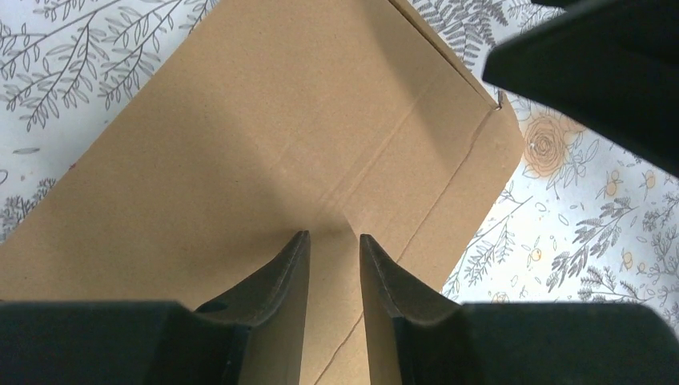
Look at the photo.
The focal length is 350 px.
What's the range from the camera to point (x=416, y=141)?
16.7 centimeters
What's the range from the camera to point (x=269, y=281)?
9.0 centimeters
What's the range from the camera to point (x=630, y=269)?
27.8 centimeters
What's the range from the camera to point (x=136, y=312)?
3.3 centimeters
